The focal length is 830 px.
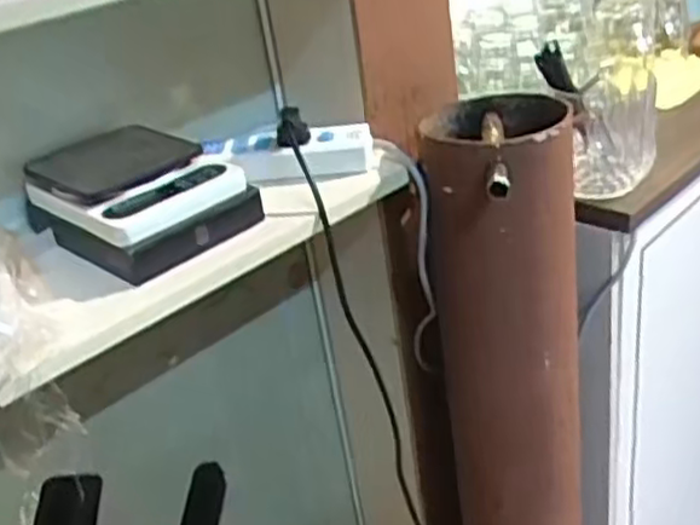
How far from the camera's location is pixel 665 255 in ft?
3.595

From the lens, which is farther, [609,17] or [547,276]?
[609,17]

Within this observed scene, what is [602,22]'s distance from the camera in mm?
1192

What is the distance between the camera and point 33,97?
88.1 centimetres

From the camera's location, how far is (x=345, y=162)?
2.745ft

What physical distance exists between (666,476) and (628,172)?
76.5cm

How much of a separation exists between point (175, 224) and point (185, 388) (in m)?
0.665

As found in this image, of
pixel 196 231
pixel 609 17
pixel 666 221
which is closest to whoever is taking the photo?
pixel 196 231

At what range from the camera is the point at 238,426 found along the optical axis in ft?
4.512

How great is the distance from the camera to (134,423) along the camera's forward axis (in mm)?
1369

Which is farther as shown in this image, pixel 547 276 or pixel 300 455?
pixel 300 455

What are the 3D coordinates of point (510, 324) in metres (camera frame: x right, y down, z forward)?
(0.174, 0.067, 0.887)

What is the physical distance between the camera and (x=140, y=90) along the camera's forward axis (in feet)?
3.408

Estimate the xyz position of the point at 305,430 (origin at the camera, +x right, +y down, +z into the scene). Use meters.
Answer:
(-0.071, 0.268, 1.332)

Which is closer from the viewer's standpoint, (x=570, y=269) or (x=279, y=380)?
(x=570, y=269)

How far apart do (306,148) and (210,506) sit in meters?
0.379

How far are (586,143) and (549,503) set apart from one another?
44.6 cm

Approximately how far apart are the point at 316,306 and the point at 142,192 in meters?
0.437

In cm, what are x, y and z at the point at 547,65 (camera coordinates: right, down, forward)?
(22.0, -21.9, 91.3)

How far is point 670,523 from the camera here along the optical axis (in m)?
1.486

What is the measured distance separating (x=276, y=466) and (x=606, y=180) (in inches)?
30.54

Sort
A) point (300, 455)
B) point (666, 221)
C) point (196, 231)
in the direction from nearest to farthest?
point (196, 231)
point (666, 221)
point (300, 455)

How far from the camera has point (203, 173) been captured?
2.524 ft
